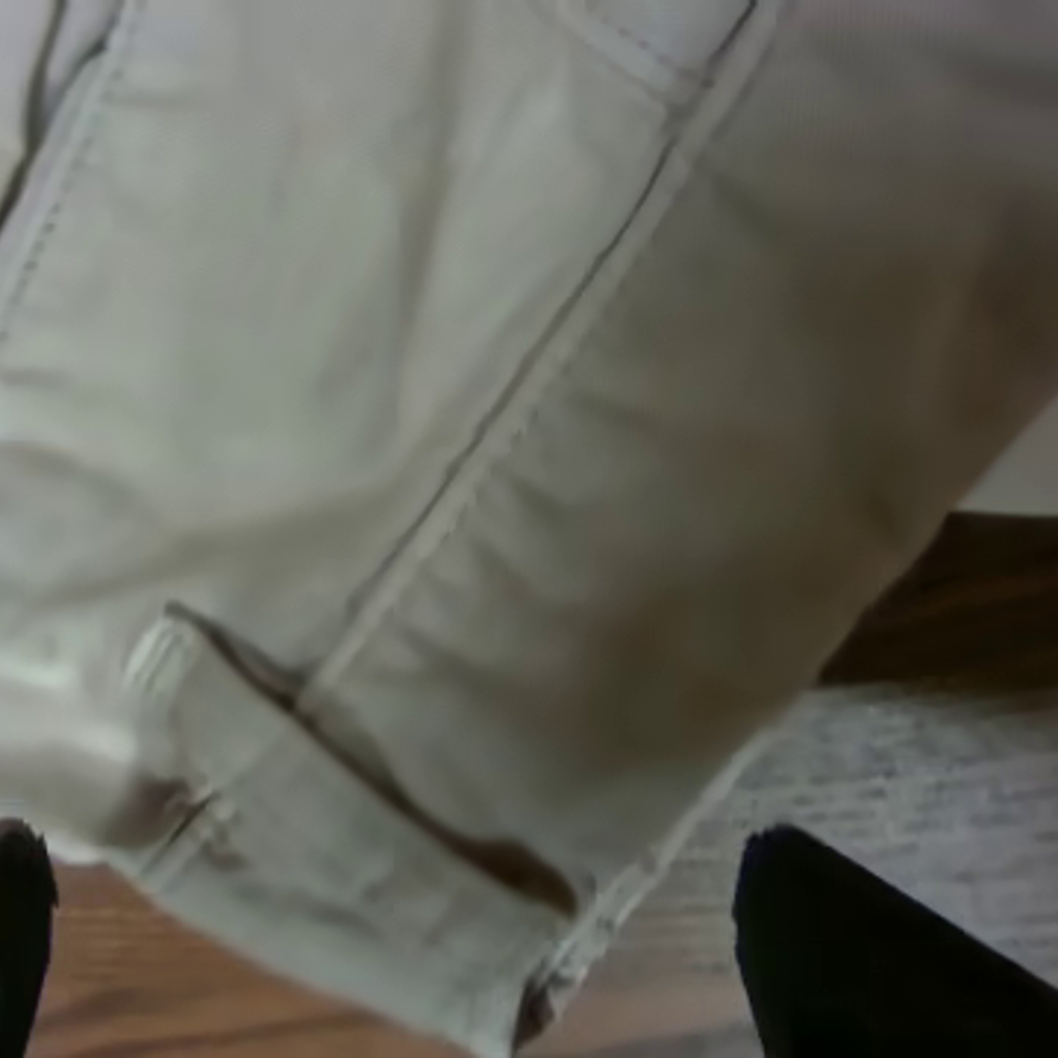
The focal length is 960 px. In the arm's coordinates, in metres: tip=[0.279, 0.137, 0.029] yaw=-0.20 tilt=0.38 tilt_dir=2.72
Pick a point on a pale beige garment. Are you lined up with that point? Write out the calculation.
Pale beige garment: pixel (312, 398)
Where the gripper would land: (389, 875)
Gap right in the picture ≈ -0.013 m
Gap up in the picture ≈ 0.045 m
Picture right, in the arm's axes = (cos(yaw), sin(yaw)) = (cos(-0.20), sin(-0.20)) = (0.980, -0.199)
Picture up, in the arm's axes = (-sin(yaw), cos(yaw)) = (0.199, 0.980)
Move = gap right × picture right + gap up × picture up = -0.013 × (0.980, -0.199) + 0.045 × (0.199, 0.980) = (-0.004, 0.047) m
Target = tip + move = (0.279, 0.137) + (-0.004, 0.047) = (0.275, 0.184) m
Length of the move = √((-0.004)² + 0.047²) = 0.047 m
Lined up (within 0.02 m)? 0.047 ≥ 0.02, so no
